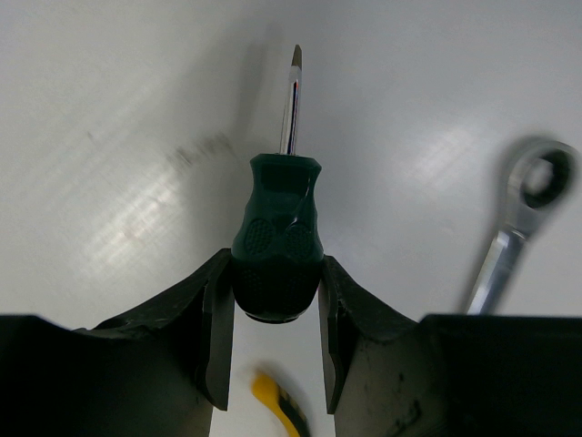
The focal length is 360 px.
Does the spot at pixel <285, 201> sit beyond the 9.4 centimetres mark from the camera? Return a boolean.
True
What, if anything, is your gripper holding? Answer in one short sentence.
My gripper is holding a screwdriver by its dark green handle.
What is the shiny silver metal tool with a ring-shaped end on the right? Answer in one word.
Wrench
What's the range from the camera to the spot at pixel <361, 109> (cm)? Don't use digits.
Fifteen centimetres.
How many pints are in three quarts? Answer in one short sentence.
There are six pints in three quarts.
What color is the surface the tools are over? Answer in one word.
Gray
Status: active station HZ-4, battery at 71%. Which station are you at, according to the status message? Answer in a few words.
Station HZ-4
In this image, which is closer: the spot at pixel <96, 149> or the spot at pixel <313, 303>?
The spot at pixel <96, 149>.
